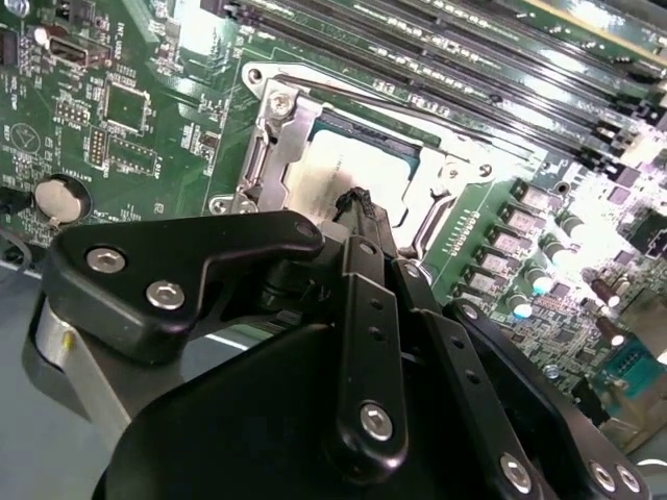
Is the surface at (532, 400) or the surface at (539, 65) the nearer one?
The surface at (532, 400).
Is the surface at (634, 480) or the surface at (389, 192) the nearer one?
The surface at (634, 480).
Is the surface at (567, 65) or the surface at (238, 161) the nearer one?
The surface at (567, 65).
Can you tell how far the surface at (52, 340) is from the camera? No need to be exact.
8 cm.
